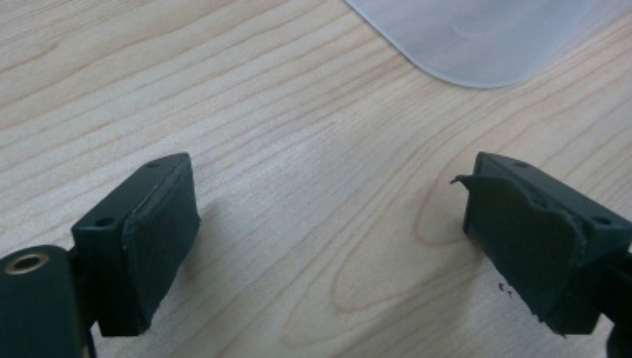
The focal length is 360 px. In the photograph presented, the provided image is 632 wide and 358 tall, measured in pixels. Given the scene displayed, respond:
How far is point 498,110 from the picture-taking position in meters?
0.124

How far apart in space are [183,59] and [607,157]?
14.6 cm

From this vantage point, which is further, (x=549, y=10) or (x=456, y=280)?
(x=549, y=10)

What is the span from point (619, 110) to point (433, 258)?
88 millimetres

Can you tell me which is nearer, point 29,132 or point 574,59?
point 29,132

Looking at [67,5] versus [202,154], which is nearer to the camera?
[202,154]

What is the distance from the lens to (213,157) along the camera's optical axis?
112 mm

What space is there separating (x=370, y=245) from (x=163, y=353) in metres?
0.060

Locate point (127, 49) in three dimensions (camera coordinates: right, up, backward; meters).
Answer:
(-0.069, 0.047, -0.129)

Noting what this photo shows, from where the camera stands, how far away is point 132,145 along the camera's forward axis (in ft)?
0.370

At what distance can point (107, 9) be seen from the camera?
0.137 m

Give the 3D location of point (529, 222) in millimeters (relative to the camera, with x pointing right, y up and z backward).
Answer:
(43, -9, -72)

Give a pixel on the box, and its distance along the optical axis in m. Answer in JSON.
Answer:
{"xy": [488, 35], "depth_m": 0.138}

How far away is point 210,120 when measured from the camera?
0.118 metres

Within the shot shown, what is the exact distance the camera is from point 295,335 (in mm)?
91

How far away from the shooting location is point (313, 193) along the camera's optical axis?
0.355ft

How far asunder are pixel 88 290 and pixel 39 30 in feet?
0.394

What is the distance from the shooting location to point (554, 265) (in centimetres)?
6.8
